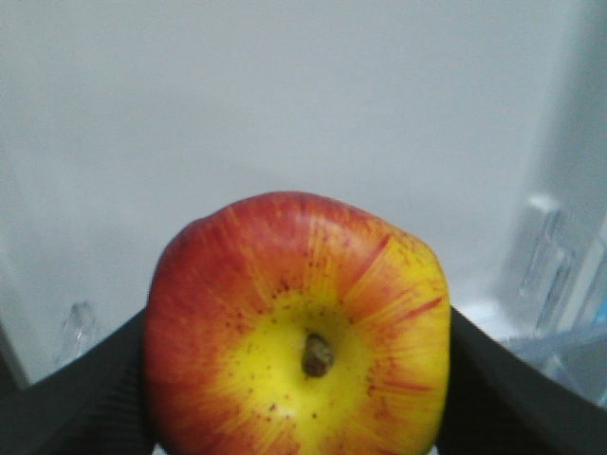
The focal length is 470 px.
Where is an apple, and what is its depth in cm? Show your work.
Location: (296, 332)
Edges: (145, 323), (449, 323)
Size in pixels = 449 - 145 = 304 px
Actual size ≈ 6.0 cm
Distance = focal length · actual size / size in pixels = 470 · 6.0 / 304 = 9.3 cm
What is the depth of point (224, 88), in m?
0.206
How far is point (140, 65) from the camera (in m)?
0.192
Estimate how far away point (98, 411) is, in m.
0.067
